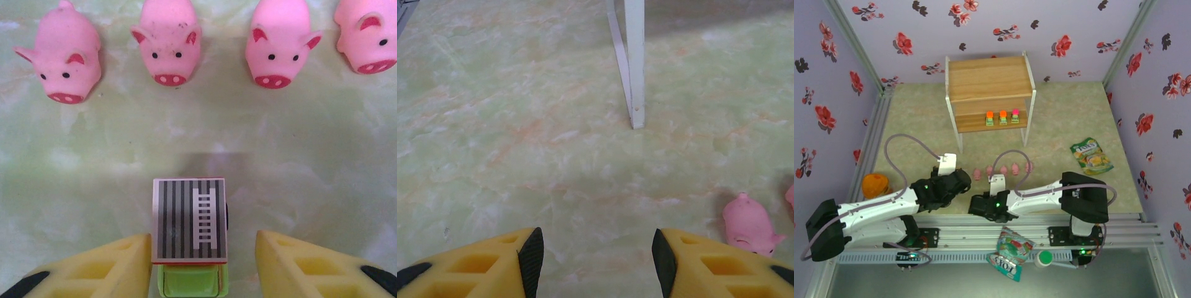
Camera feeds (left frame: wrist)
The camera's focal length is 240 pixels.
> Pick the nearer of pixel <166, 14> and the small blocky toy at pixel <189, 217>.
the small blocky toy at pixel <189, 217>
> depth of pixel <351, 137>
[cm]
12.4 centimetres
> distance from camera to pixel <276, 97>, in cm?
13.1 centimetres
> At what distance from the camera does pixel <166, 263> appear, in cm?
8.1 centimetres
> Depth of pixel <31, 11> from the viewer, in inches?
5.9 inches
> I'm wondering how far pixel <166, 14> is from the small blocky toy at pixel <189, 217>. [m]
0.095 metres
